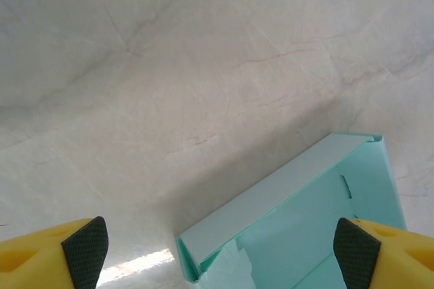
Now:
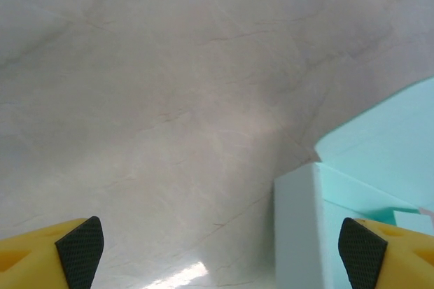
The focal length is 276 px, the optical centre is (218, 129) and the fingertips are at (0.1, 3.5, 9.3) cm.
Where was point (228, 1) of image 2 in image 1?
[266, 19]
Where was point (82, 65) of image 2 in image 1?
[120, 92]
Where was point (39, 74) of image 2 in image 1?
[81, 102]
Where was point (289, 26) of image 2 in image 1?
[328, 44]
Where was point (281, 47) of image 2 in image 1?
[316, 66]
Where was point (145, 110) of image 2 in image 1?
[176, 134]
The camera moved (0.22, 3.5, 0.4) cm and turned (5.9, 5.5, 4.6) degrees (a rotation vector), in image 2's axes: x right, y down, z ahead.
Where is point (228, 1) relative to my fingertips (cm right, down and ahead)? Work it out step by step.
Same point in image 1: (266, 19)
Lens distortion: small
Corrected for the turn = (266, 19) rotated by (-5.9, -5.5, -4.6) degrees = (230, 49)
Parallax in y = 49 − 1 = 48 px
Pixels from centre = 49 − 129 = -80 px
Depth = (focal length × move down − pixels from centre × move ahead) / parallax = (276 × 3.5 − (-80) × 0.4) / 48 = (966 − (-32)) / 48 = 998 / 48 = 20.8 cm
Right of the camera ≈ 0.8 cm
Down from the camera ≈ -9.8 cm
Offset = (right, down, depth) − fingertips = (0.8, -9.8, 20.8) − (0.1, 3.5, 9.3) = (0.7, -13.3, 11.5) cm
Between the fingers? no
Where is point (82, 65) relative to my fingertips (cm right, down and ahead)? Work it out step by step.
Same point in image 1: (120, 92)
Lens distortion: small
Corrected for the turn = (120, 92) rotated by (-5.9, -5.5, -4.6) degrees = (88, 129)
Parallax in y = 129 − 65 = 64 px
Pixels from centre = 129 − 129 = 0 px
Depth = (focal length × move down − pixels from centre × move ahead) / parallax = (276 × 3.5 − 0 × 0.4) / 64 = (966 − 0) / 64 = 966 / 64 = 15.1 cm
Right of the camera = (x − centre x) × depth / focal length = (82 − 218) × 15.1 / 276 = -7.4 cm
Down from the camera = (y − centre y) × depth / focal length = (65 − 129) × 15.1 / 276 = -3.5 cm
Offset = (right, down, depth) − fingertips = (-7.4, -3.5, 15.1) − (0.1, 3.5, 9.3) = (-7.5, -7.0, 5.8) cm
Between the fingers? no
